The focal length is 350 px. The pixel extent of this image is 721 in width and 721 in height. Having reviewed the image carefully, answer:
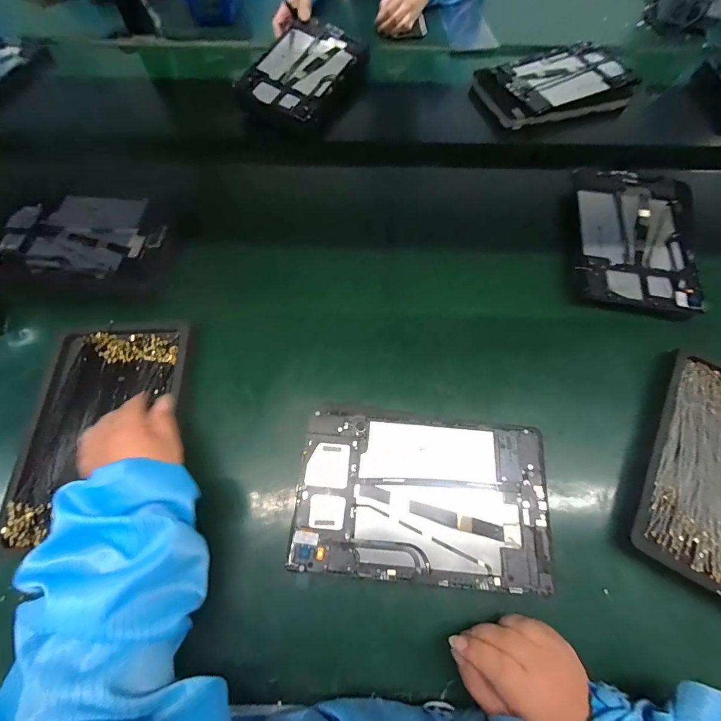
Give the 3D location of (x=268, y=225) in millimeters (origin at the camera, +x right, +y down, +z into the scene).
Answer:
(-138, -203, 532)

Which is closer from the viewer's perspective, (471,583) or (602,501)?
(471,583)

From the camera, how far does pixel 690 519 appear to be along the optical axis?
350 millimetres

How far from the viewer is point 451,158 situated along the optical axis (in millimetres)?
669

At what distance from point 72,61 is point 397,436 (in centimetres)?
101.2

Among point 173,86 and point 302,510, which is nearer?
point 302,510

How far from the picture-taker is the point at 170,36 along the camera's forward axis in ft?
2.396

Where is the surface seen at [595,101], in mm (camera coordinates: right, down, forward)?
(421, -462, 634)

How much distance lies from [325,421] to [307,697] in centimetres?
23.6

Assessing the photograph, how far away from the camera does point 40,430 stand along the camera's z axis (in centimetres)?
37.7

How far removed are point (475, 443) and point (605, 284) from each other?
284 millimetres

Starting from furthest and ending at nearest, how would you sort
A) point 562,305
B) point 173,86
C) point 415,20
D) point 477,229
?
point 173,86 → point 415,20 → point 477,229 → point 562,305

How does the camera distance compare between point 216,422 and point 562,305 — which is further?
point 562,305

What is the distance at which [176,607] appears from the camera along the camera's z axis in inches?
10.46

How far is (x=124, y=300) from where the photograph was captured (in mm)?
453

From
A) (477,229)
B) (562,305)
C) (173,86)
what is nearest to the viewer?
(562,305)

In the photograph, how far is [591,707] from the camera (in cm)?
27.2

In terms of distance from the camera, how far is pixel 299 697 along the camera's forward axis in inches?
11.99

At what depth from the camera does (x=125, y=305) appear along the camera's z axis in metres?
0.451

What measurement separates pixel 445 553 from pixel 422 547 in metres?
0.021

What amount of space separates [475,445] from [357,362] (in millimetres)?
159

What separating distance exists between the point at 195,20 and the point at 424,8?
0.470 meters

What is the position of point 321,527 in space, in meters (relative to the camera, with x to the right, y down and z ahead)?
(-0.037, 0.160, 0.339)
